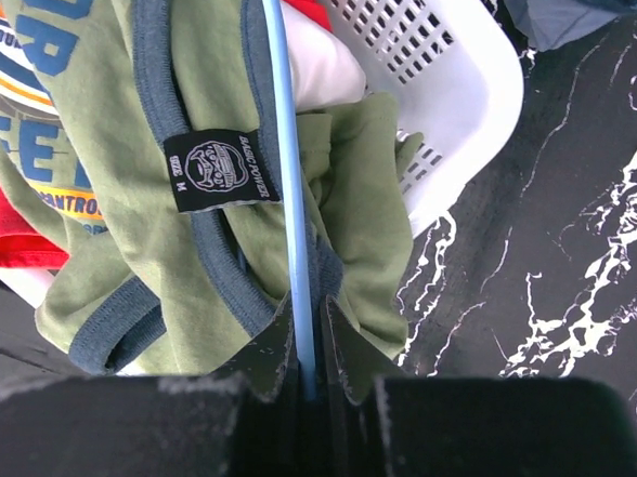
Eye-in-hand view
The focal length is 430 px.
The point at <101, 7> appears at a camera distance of 18.3 cm.
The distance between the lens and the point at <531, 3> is 18.6 cm.
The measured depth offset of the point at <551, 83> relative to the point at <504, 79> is 8.4 cm.
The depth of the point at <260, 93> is 19.2 cm.
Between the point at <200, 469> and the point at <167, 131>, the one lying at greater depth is the point at <167, 131>.
